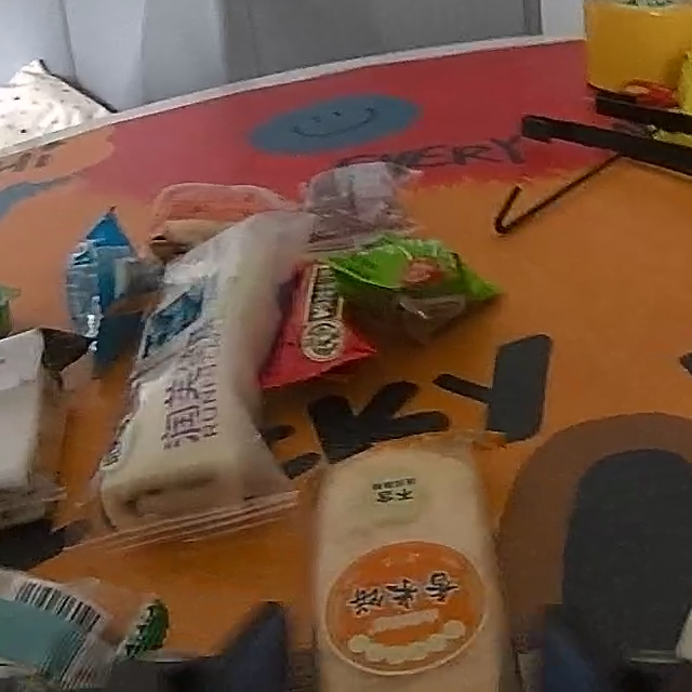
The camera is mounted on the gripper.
Q: How far is the orange label at (403, 610) from me, looking through this camera in centimetres?
A: 13.7 cm, roughly.
Q: The orange label at (403, 610) width in centimetres?
A: 2.8 cm or so.
Q: From this vantage point, how far off is the yellow tape roll at (638, 39) in centimetres?
A: 40.1 cm from the camera.
